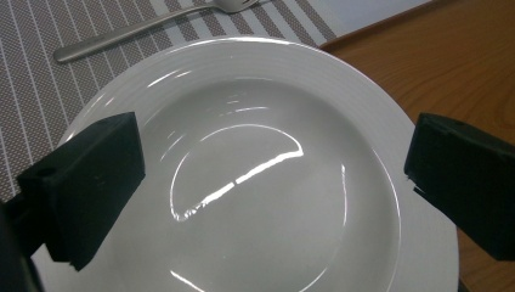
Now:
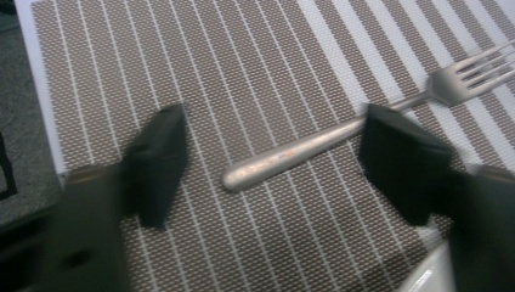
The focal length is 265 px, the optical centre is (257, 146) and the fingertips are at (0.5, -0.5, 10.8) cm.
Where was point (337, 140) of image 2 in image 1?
[142, 31]
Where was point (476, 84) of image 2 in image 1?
[250, 1]
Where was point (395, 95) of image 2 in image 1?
[187, 3]
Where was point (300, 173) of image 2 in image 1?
[114, 53]
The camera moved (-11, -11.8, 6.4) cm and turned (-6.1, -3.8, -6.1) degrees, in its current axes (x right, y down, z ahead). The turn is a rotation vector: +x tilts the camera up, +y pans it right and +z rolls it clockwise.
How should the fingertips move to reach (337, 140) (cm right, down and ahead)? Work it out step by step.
Same point in image 1: (142, 31)
Lens distortion: small
With the camera's turn undone = (142, 31) rotated by (6.1, 3.8, 6.1) degrees = (171, -12)
Shift in x = 171 - 337 = -166 px
Pixels from centre = 171 - 257 = -86 px
Depth = (focal length * move right - pixels from centre * move ahead) / shift = (265 * (-11) - (-86) * 6.4) / (-166) = (-2915 - (-550.4)) / (-166) = -2364.6 / (-166) = 14.2 cm
Right of the camera = (x - centre x) * depth / focal length = (337 - 257) * 14.2 / 265 = 4.3 cm
Down from the camera = (y - centre y) * depth / focal length = (140 - 146) * 14.2 / 265 = -0.3 cm
Offset = (right, down, depth) - fingertips = (4.3, -0.3, 14.2) - (0.5, -0.5, 10.8) = (3.8, 0.2, 3.4) cm
Between the fingers? no
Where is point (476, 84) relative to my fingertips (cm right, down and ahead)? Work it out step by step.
Same point in image 1: (250, 1)
Lens distortion: small
With the camera's turn undone = (250, 1) rotated by (6.1, 3.8, 6.1) degrees = (286, -37)
Shift in x = 286 - 476 = -190 px
Pixels from centre = 286 - 257 = 29 px
Depth = (focal length * move right - pixels from centre * move ahead) / shift = (265 * (-11) - 29 * 6.4) / (-190) = (-2915 - 185.6) / (-190) = -3100.6 / (-190) = 16.3 cm
Right of the camera: about 13.6 cm
Down from the camera: about -3.9 cm
Offset = (right, down, depth) - fingertips = (13.6, -3.9, 16.3) - (0.5, -0.5, 10.8) = (13.1, -3.4, 5.5) cm
Between the fingers? no
